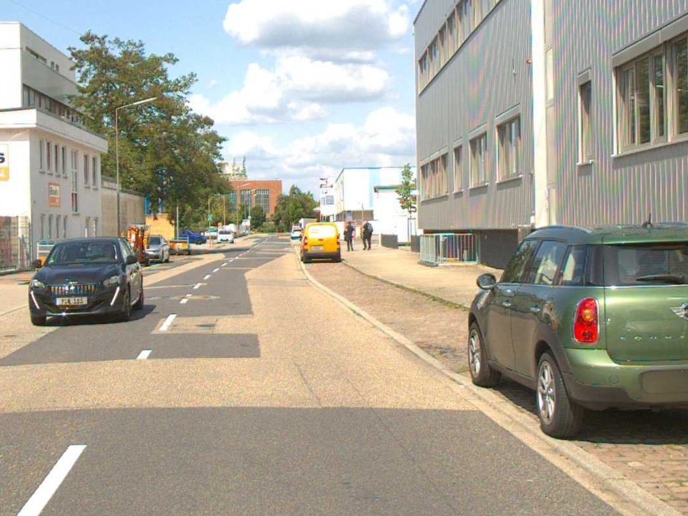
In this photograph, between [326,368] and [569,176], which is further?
[569,176]

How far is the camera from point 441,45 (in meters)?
43.3

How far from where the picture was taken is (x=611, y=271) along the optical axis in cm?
797

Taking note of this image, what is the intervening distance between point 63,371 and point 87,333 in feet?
15.5

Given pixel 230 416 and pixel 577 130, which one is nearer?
pixel 230 416

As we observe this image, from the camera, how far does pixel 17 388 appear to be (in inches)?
409

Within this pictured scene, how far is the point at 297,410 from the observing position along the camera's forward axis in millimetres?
9010

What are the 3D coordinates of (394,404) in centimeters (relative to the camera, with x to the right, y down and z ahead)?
(45, 125, 955)

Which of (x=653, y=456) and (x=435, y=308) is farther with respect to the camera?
(x=435, y=308)

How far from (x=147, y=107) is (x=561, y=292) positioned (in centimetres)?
6403

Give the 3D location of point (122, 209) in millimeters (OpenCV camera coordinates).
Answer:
(-13821, -2904, 64623)

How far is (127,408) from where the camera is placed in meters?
8.84

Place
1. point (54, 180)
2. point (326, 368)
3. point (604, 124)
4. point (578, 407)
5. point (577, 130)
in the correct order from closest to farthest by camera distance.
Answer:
point (578, 407), point (326, 368), point (604, 124), point (577, 130), point (54, 180)

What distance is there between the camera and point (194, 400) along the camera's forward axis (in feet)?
31.0

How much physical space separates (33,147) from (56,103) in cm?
3134

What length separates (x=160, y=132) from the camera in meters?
70.1

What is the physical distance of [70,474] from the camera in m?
6.49

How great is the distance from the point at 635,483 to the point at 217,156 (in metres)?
72.3

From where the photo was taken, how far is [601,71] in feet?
68.3

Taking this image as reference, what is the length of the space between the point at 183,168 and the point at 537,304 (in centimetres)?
6455

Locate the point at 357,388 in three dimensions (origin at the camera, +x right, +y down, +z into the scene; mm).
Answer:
(124, 1237, 10577)

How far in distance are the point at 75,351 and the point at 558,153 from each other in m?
14.2

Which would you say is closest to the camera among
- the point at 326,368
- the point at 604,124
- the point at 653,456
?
the point at 653,456
